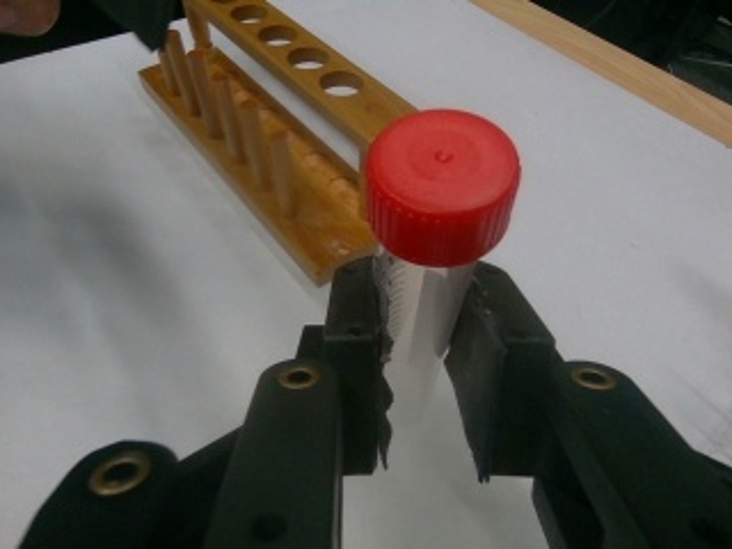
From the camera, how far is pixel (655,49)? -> 57.3 inches.
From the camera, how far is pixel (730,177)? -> 13.8 inches.
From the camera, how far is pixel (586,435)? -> 2.3 inches.
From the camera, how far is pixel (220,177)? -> 13.1 inches.
